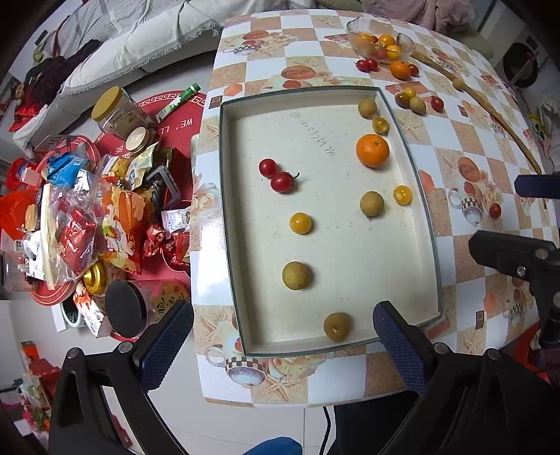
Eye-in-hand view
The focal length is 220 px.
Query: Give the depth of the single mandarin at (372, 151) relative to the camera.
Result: 204mm
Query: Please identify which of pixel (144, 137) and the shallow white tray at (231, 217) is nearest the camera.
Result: The shallow white tray at (231, 217)
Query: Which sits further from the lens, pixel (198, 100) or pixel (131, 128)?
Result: Pixel (198, 100)
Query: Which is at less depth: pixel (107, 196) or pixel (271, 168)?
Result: Pixel (271, 168)
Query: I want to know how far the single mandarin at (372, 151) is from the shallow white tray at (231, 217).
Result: 167mm
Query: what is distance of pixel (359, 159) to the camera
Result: 224mm
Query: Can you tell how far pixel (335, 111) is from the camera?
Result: 246mm
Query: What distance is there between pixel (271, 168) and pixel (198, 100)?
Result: 480mm
